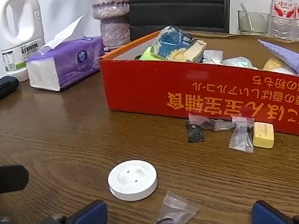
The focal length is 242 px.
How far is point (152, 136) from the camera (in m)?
0.259
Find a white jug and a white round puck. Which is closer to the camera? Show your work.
White jug: at (20, 29), depth ≈ 43.5 cm
White round puck: at (132, 180), depth ≈ 19.2 cm
Depths: 19.2 < 43.5
Closer: white round puck
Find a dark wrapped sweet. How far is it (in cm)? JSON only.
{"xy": [195, 133], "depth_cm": 24.8}
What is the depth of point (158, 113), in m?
0.291
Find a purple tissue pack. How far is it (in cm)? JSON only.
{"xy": [65, 65], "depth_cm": 37.2}
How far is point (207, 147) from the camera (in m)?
0.240
